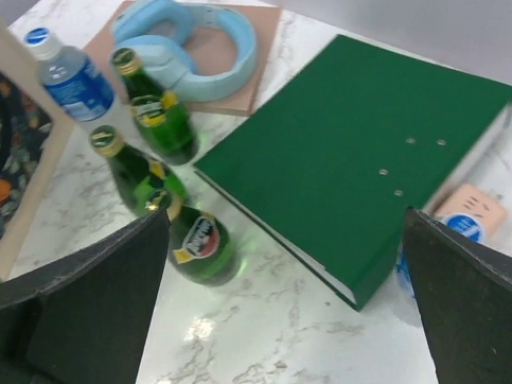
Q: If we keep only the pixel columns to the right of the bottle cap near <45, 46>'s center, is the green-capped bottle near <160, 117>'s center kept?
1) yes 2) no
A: 1
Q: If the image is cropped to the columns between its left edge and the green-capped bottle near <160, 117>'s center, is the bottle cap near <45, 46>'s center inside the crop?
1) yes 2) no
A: 1
